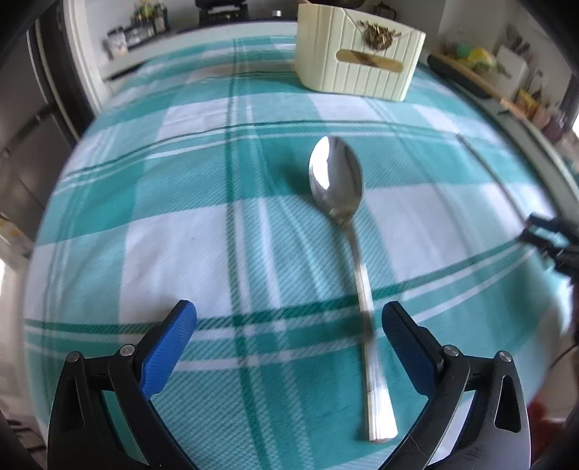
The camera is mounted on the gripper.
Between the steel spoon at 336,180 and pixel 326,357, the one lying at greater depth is the steel spoon at 336,180.
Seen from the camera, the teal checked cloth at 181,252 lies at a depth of 12.8 centimeters.
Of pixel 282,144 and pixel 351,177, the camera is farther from pixel 282,144.
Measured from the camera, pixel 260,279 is 12.3 centimeters away.
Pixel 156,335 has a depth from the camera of 7.5 centimeters.
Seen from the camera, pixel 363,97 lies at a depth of 24.8 centimeters.
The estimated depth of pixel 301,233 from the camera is 13.8 centimeters.
